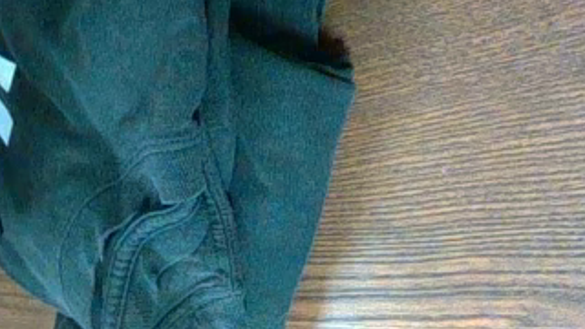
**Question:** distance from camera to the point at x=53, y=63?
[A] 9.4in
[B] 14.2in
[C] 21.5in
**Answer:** [A] 9.4in

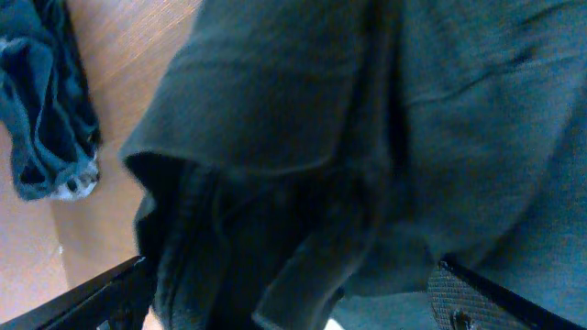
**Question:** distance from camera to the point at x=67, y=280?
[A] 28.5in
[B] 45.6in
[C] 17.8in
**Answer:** [A] 28.5in

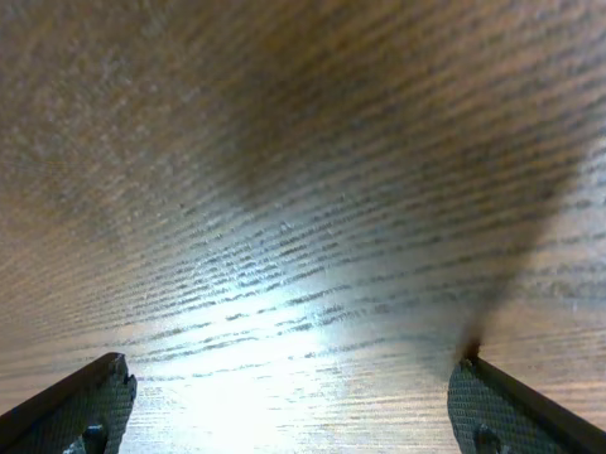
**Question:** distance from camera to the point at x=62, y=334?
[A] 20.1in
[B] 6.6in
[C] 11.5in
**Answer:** [B] 6.6in

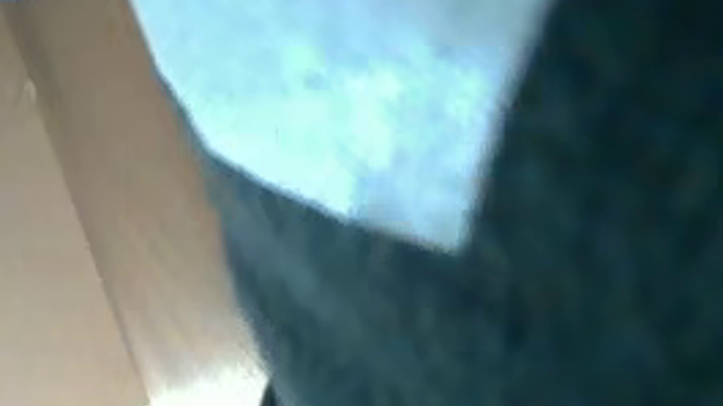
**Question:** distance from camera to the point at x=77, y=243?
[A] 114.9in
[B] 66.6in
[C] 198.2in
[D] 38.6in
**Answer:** [D] 38.6in

